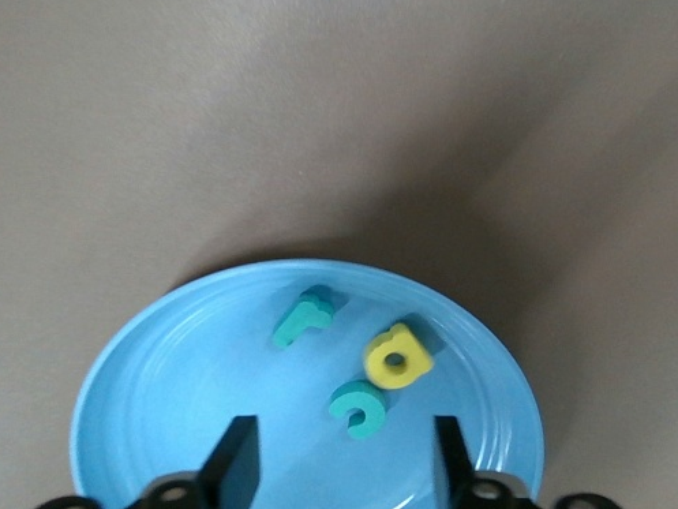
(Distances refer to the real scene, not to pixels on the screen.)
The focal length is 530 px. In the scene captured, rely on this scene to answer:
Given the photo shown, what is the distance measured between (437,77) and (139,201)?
0.12 m

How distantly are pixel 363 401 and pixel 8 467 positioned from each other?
174 mm

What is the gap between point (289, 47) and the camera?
192 millimetres

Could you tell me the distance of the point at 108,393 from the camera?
22.7 cm

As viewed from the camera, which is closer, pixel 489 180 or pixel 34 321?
pixel 489 180

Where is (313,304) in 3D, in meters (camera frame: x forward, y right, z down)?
(0.213, -0.010, 0.020)

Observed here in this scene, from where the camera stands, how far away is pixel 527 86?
193 millimetres

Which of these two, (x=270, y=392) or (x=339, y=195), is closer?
(x=339, y=195)

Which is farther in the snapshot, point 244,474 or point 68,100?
point 68,100

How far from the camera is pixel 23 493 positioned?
0.880ft

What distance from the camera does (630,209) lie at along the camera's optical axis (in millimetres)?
208

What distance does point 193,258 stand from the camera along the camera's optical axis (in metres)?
0.22

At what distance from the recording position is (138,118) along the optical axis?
20.3 cm

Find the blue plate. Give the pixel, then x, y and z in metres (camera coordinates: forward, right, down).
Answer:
(157, 400), at (0.239, -0.079, 0.064)

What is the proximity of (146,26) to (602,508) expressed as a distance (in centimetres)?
20.1

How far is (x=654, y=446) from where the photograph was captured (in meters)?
0.25

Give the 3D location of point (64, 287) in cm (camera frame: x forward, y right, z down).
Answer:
(22.9, -11.4, 1.4)

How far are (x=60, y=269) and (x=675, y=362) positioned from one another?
272 mm
